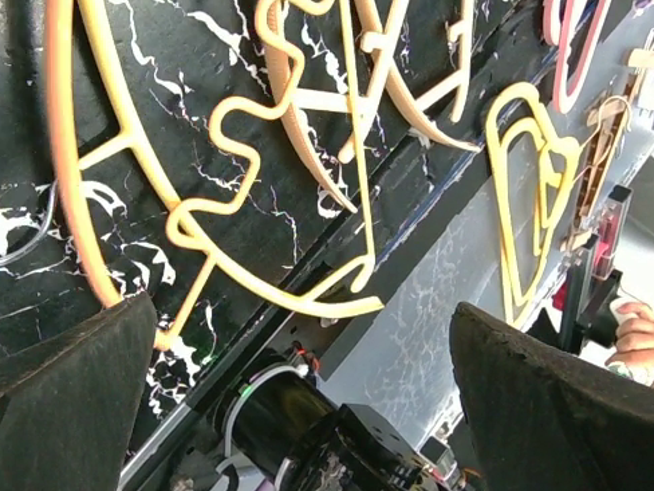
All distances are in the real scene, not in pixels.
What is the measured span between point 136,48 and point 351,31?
123 millimetres

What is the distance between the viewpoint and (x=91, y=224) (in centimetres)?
21.6

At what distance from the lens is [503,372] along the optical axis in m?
0.109

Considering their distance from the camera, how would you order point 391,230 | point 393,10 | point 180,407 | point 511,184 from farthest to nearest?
point 511,184 → point 391,230 → point 180,407 → point 393,10

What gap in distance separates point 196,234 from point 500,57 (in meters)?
0.291

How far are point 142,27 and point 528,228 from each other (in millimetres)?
555

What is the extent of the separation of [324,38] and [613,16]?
0.419 meters

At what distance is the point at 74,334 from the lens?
111 mm

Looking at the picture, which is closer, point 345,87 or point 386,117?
point 345,87

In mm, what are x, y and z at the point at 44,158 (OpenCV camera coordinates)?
(-105, -32, 190)

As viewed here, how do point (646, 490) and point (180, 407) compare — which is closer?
point (646, 490)

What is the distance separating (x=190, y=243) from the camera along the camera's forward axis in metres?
0.256

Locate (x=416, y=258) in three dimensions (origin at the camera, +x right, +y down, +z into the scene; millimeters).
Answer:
(76, 11, 454)

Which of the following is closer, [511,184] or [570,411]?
[570,411]

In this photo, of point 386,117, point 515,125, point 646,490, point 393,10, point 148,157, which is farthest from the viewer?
point 515,125

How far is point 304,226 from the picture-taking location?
32.2 cm

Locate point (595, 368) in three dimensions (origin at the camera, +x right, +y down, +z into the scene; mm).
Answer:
(49, 23, 98)

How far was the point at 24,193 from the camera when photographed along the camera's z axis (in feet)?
0.624

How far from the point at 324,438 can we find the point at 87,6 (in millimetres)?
225

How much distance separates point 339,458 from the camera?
0.259m

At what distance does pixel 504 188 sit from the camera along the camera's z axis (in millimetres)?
517

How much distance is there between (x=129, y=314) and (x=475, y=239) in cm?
45.7

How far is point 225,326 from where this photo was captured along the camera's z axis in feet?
1.015
